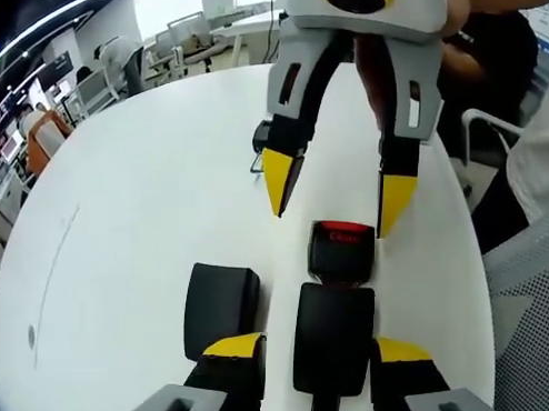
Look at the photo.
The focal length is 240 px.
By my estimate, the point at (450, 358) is 114 millimetres from the camera.
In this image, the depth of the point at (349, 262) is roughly 156 millimetres.
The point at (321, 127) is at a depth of 302 millimetres.
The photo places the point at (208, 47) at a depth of 1835 millimetres.
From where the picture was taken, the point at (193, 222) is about 235 millimetres away.
